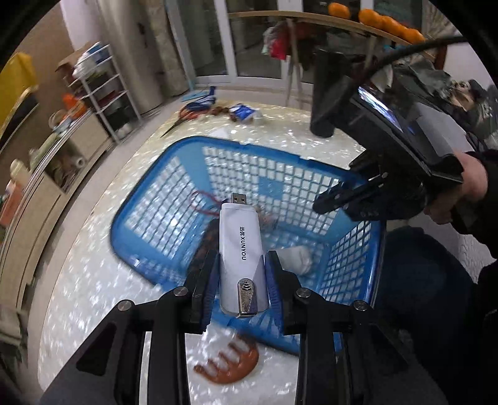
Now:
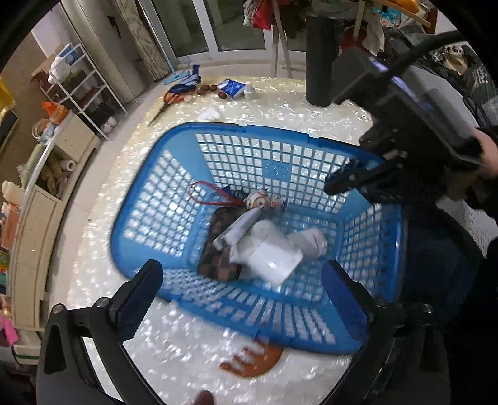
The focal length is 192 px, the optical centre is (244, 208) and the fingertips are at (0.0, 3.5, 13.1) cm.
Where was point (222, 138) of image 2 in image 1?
[225, 153]
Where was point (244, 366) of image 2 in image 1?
[217, 372]
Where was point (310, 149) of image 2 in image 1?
[300, 169]
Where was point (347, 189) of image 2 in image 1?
[333, 209]
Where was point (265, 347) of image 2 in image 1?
[241, 355]
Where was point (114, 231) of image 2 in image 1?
[115, 223]
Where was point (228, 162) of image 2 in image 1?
[228, 177]
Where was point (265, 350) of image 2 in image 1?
[240, 358]
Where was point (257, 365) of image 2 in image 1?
[230, 372]
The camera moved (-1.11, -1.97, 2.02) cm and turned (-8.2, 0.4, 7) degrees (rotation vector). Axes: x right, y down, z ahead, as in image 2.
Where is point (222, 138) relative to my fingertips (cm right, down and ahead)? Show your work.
Same point in image 1: (225, 153)
Lens distortion: too large to triangulate
Depth: about 18.8 cm
Right of the camera: about -2.3 cm
Down from the camera: about -7.2 cm
From the fingertips = (right, down, depth) - fingertips = (-2.3, -7.2, 18.8) - (0.0, 3.5, 13.1) = (-2.3, -10.7, 5.7) cm
Between the fingers? no
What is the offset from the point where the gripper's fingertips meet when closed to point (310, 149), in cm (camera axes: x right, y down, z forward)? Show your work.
Same point in image 1: (300, 169)
Lens distortion: too large to triangulate
Depth: about 16.9 cm
Right of the camera: about 6.3 cm
Down from the camera: about -5.6 cm
From the fingertips = (right, down, depth) - fingertips = (6.3, -5.6, 16.9) - (0.0, 3.5, 13.1) = (6.3, -9.1, 3.8) cm
Between the fingers? no
